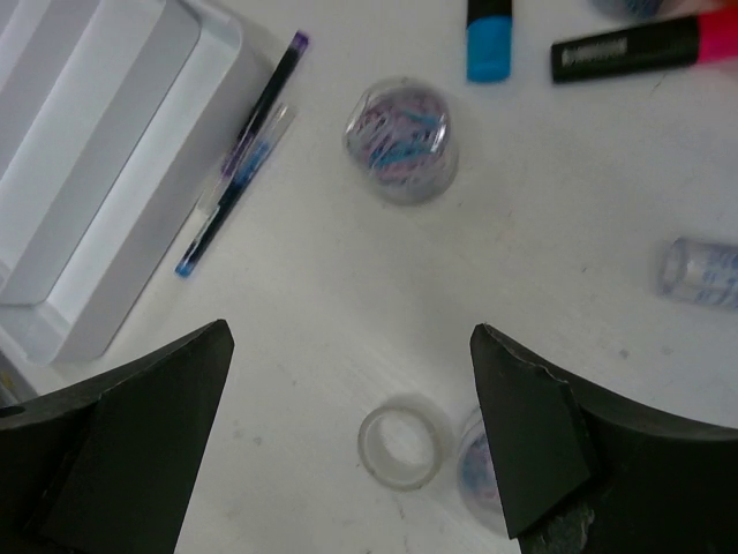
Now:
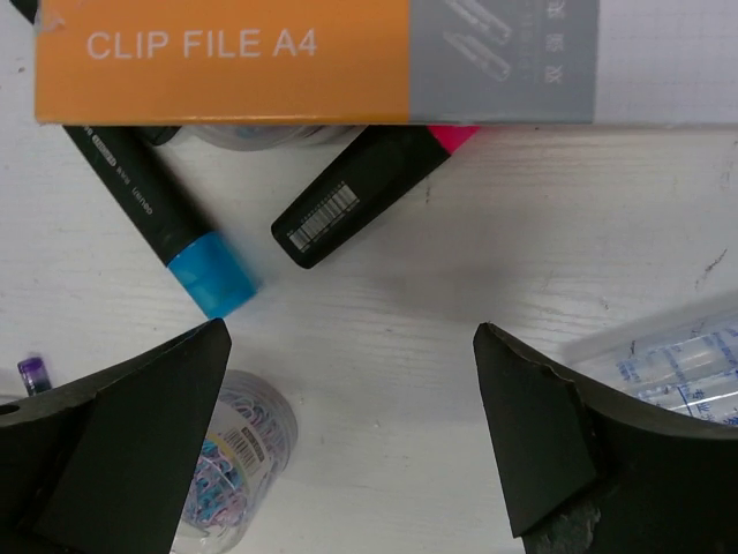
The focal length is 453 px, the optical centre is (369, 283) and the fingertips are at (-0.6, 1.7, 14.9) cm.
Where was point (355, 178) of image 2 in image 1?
[633, 40]
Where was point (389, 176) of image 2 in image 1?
[654, 50]
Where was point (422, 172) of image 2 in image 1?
[667, 66]
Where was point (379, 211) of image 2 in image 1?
[624, 74]
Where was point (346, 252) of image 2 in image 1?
[584, 89]
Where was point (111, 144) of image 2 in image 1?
out of view
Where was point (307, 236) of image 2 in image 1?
[574, 57]
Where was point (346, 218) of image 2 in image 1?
[605, 63]
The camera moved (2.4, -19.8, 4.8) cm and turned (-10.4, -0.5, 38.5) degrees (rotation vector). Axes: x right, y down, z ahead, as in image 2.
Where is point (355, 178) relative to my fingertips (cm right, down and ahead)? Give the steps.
In image 1: (633, 40)
Lens distortion: small
Without the rotation = (633, 40) rotated by (10.4, 0.5, -38.5) degrees = (408, -215)
Disparity in y = -215 - 178 = -393 px
Pixels from centre = -215 - 283 = -498 px
Depth = (focal length × move down - pixels from centre × move ahead) / disparity = (453 × (-19.8) - (-498) × 4.8) / (-393) = (-8969.4 - (-2390.4)) / (-393) = -6579 / (-393) = 16.7 cm
Right of the camera = (x - centre x) × depth / focal length = (355 - 369) × 16.7 / 453 = -0.5 cm
Down from the camera = (y - centre y) × depth / focal length = (178 - 283) × 16.7 / 453 = -3.9 cm
From the fingertips = (right, down, depth) - fingertips = (-0.5, -3.9, 16.7) - (-0.6, 1.7, 14.9) = (0.1, -5.6, 1.8) cm
Between the fingers? no
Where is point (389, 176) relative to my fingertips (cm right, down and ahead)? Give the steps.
In image 1: (654, 50)
Lens distortion: small
Without the rotation = (654, 50) rotated by (10.4, 0.5, -38.5) degrees = (434, -221)
Disparity in y = -221 - 176 = -397 px
Pixels from centre = -221 - 283 = -504 px
Depth = (focal length × move down - pixels from centre × move ahead) / disparity = (453 × (-19.8) - (-504) × 4.8) / (-397) = (-8969.4 - (-2419.2)) / (-397) = -6550.2 / (-397) = 16.5 cm
Right of the camera = (x - centre x) × depth / focal length = (389 - 369) × 16.5 / 453 = 0.7 cm
Down from the camera = (y - centre y) × depth / focal length = (176 - 283) × 16.5 / 453 = -3.9 cm
From the fingertips = (right, down, depth) - fingertips = (0.7, -3.9, 16.5) - (-0.6, 1.7, 14.9) = (1.3, -5.6, 1.6) cm
Between the fingers? no
